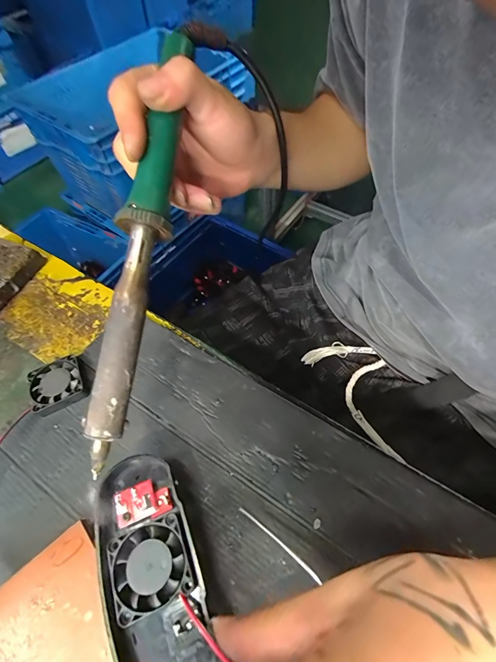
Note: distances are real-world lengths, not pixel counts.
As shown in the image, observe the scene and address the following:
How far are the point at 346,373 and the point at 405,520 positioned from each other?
17.2 centimetres

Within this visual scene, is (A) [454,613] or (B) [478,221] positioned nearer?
(A) [454,613]

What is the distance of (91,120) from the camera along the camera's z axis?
94.8 centimetres

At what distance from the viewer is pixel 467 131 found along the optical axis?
7.99 inches

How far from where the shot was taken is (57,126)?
786 mm

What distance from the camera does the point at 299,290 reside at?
1.457 ft

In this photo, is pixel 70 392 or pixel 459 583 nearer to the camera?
pixel 459 583

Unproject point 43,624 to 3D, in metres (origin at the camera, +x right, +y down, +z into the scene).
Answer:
(-0.110, 0.158, 0.174)

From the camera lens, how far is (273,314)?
1.376 feet

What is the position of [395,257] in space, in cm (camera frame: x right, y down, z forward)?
(16.1, -8.0, 35.1)

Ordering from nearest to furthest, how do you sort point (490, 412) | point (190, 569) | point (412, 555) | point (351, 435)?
point (412, 555)
point (190, 569)
point (351, 435)
point (490, 412)

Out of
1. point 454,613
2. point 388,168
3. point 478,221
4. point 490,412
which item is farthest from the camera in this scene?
point 490,412

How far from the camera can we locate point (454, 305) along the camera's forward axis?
0.928 feet

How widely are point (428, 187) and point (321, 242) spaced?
268 mm

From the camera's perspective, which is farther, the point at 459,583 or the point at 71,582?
the point at 71,582

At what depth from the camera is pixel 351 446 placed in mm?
232

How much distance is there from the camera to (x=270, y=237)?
1191 mm

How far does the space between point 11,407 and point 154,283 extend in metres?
0.784

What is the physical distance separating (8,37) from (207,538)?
75.06 inches

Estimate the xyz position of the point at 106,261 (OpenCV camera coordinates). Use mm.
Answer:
(-489, -238, 1113)

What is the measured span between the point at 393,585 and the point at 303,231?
1332 mm

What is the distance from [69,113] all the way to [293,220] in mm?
770

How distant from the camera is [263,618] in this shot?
131 mm
